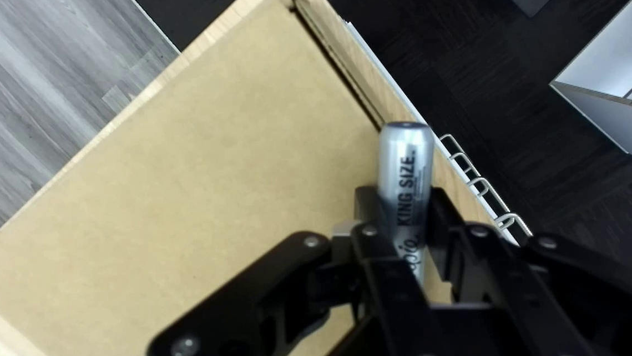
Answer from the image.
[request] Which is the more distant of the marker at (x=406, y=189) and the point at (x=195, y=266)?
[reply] The point at (x=195, y=266).
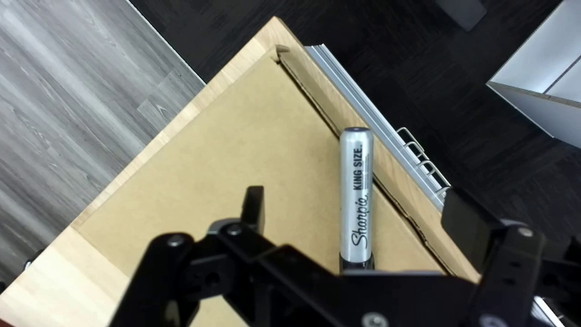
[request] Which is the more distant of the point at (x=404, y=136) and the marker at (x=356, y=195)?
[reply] The point at (x=404, y=136).
